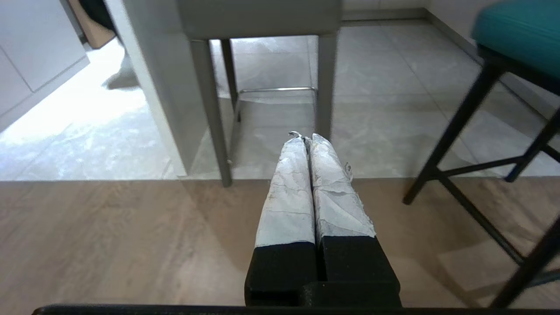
Query: What's the camera's distance to the point at (21, 170)?
Result: About 1.138m.
Query: camera to the point at (385, 84) distance pls
Result: About 1.509m.
Query: Which sits closer to the camera, the point at (461, 55) or the point at (61, 109), in this frame?
Result: The point at (61, 109).
Query: Range to the point at (137, 42)?
Result: About 0.734m.
Query: Now find how far the point at (458, 142) is from the point at (137, 42).
Result: About 1.187m.
Query: How far does the camera sit from the point at (6, 215)?
Result: About 0.970m.
Query: Length of the straight line joining the point at (61, 109) and the point at (21, 170)?
Result: About 0.476m.
